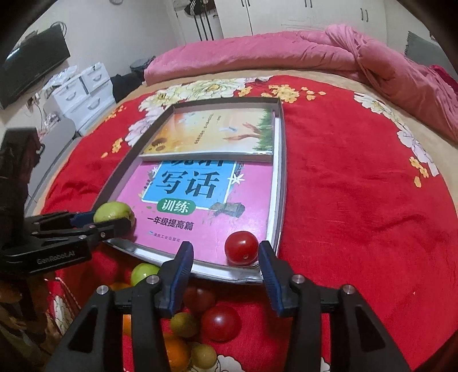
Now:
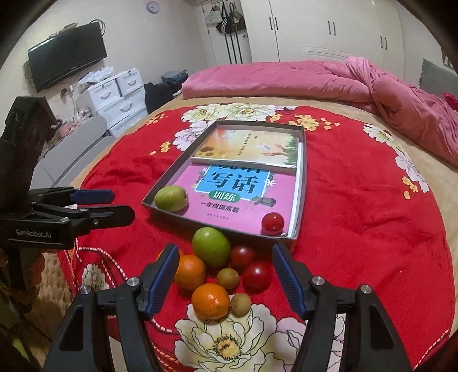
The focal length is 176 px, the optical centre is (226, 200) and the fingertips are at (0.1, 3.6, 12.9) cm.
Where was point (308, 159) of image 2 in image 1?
[288, 140]
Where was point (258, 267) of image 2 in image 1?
[220, 314]
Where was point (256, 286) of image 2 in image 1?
[220, 339]
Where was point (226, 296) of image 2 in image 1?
[182, 350]
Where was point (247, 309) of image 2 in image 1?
[212, 363]
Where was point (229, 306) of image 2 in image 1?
[189, 361]
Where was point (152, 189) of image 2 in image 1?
[95, 202]
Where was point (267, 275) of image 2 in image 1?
[233, 323]
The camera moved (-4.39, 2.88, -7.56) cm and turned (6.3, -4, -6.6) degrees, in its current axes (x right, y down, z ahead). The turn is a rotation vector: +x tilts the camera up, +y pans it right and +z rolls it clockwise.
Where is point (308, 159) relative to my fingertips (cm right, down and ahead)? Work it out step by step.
In image 1: (288, 140)
Lens distortion: too large to triangulate
Estimated depth: about 30.9 cm
Right of the camera: about 15.8 cm
Down from the camera: about -7.8 cm
Offset = (right, down, depth) - fingertips = (15.8, -7.8, 30.9) - (0.1, 3.6, 12.9) = (15.7, -11.4, 18.0) cm
Between the fingers? no
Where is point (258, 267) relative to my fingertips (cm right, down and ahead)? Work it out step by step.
In image 1: (220, 314)
Lens distortion: too large to triangulate
Estimated depth: about 18.0 cm
Right of the camera: about 3.4 cm
Down from the camera: about 7.4 cm
Offset = (right, down, depth) - fingertips = (3.4, 7.4, 18.0) - (0.1, 3.6, 12.9) = (3.3, 3.8, 5.1) cm
Between the fingers? no
